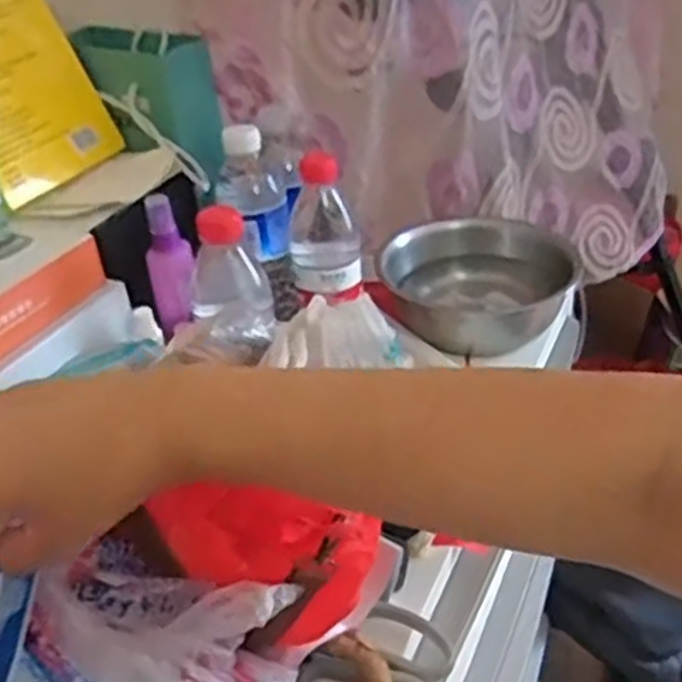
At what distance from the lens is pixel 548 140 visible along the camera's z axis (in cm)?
106.5

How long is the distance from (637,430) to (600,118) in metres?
0.984

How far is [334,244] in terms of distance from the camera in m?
0.810

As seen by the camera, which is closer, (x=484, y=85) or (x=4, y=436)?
(x=4, y=436)

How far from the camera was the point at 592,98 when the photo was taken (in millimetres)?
1221

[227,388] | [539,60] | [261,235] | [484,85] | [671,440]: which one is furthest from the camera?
[539,60]

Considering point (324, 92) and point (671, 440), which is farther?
point (324, 92)

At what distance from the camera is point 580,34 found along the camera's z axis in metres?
1.074

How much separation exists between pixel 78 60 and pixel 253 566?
0.504 m

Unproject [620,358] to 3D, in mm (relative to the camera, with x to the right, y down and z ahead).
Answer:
(589, 37, 1717)

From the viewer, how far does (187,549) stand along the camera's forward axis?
49.0 cm

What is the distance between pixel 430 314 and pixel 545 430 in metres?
0.479

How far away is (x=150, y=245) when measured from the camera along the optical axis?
697 millimetres

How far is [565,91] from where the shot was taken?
103.8 centimetres

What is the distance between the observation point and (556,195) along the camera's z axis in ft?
3.515

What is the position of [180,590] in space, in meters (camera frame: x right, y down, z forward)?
(-0.084, 0.133, 0.453)

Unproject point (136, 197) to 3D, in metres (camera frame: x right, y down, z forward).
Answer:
(-0.159, -0.112, 0.708)

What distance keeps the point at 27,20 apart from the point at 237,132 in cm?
18.2

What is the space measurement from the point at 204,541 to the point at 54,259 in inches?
10.55

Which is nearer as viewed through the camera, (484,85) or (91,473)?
(91,473)

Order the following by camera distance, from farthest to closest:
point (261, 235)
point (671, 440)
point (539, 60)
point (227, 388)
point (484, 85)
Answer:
point (539, 60) → point (484, 85) → point (261, 235) → point (227, 388) → point (671, 440)

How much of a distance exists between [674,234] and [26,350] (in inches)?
57.13

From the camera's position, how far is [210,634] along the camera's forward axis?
440 mm
